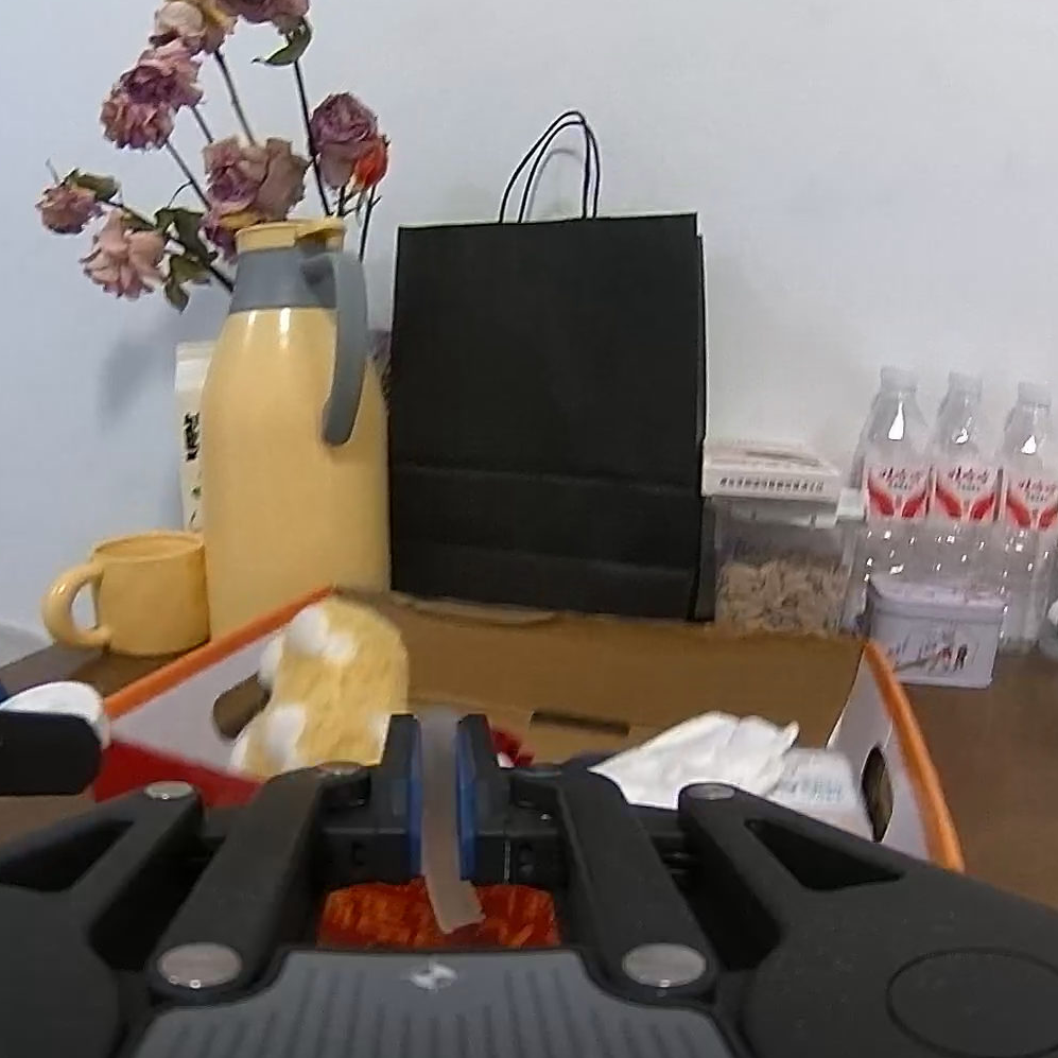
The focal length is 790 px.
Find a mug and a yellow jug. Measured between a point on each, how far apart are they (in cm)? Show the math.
Mug: pixel (148, 578), depth: about 56.0 cm
Yellow jug: pixel (289, 411), depth: about 51.6 cm
Difference across the image: about 16.3 cm
Depth difference = 56.0 - 51.6 = 4.4 cm
Total distance = sqrt(difference across the image^2 + depth difference^2) = sqrt(16.3^2 + 4.4^2) = 16.9 cm
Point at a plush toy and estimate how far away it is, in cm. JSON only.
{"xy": [336, 670], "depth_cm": 29.3}
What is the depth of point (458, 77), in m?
0.67
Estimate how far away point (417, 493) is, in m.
0.65
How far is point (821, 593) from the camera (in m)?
0.52
